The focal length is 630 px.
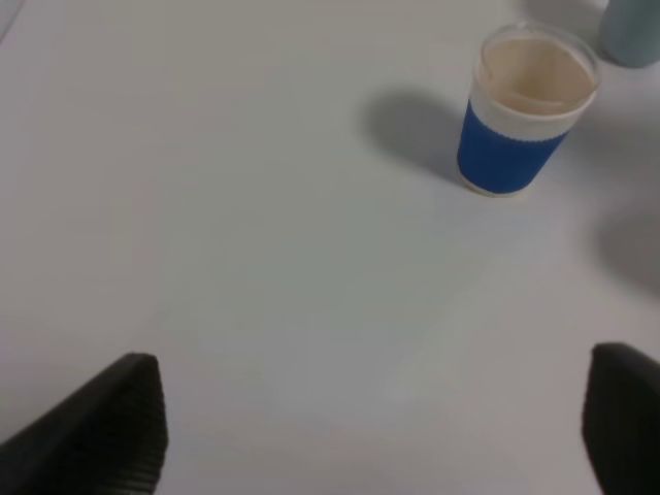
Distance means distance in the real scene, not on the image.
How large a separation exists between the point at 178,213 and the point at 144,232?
0.081 ft

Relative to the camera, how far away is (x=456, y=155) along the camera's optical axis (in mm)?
446

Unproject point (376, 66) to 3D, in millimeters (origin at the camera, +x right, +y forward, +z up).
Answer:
(38, 499, 141)

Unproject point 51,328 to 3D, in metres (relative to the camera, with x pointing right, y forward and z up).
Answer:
(-0.154, 0.350, -0.047)

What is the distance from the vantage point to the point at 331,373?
34.5cm

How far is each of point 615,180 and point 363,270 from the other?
0.20 metres

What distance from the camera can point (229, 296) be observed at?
0.37 metres

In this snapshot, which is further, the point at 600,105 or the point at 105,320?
the point at 600,105

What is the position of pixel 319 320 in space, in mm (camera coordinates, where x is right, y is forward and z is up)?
(-6, 365, -45)

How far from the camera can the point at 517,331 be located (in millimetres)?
369

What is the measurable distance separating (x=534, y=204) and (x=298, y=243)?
16.4 cm

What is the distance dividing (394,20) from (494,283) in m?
0.26

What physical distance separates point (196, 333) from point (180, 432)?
57mm

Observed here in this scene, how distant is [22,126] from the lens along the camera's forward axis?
0.45m

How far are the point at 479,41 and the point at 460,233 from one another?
197 mm

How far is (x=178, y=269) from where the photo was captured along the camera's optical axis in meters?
0.38

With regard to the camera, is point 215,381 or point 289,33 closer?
point 215,381

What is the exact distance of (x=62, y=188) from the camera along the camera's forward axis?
41.4 cm

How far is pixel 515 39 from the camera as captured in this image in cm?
36.9

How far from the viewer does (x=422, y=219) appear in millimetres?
414

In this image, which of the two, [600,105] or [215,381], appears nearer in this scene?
[215,381]
